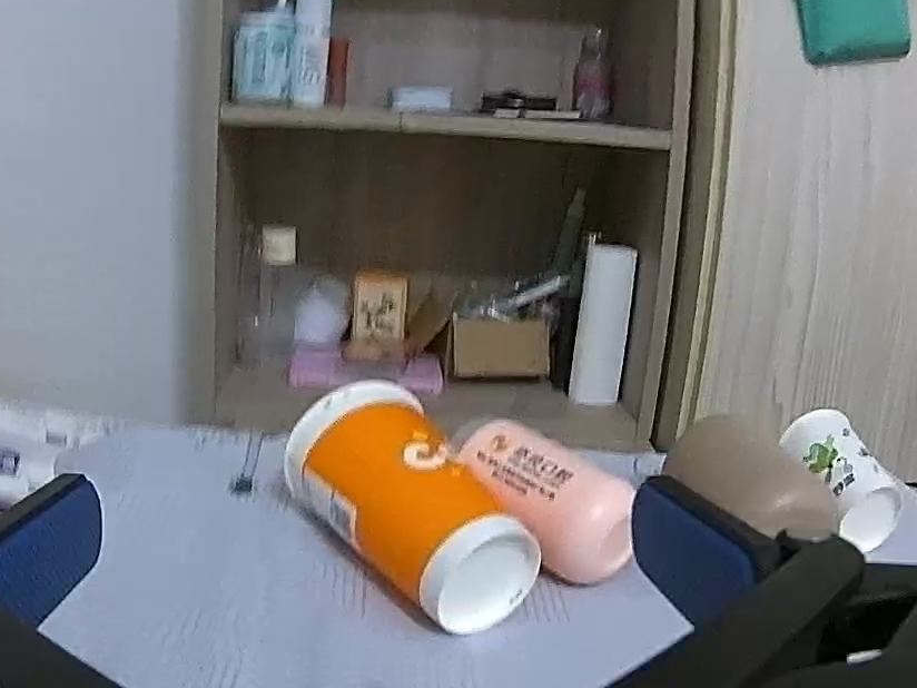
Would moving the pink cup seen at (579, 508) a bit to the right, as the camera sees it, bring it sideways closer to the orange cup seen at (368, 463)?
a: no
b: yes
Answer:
a
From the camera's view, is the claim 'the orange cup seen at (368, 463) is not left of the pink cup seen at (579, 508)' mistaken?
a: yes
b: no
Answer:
a
